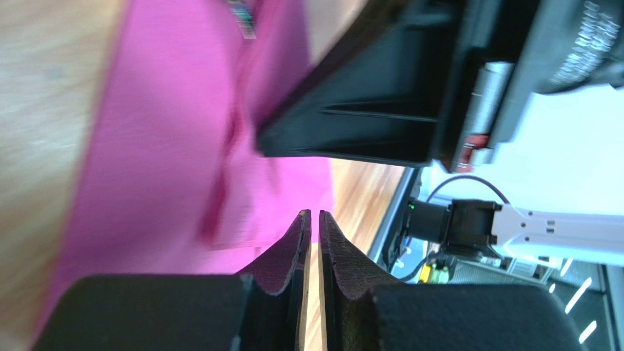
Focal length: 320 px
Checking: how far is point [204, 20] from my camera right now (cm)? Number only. 11.6
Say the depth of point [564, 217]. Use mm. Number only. 376
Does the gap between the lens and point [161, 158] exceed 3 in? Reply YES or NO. YES.
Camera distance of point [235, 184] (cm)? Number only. 14.7
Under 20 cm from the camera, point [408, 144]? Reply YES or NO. YES.
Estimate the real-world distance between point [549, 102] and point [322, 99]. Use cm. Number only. 61.7
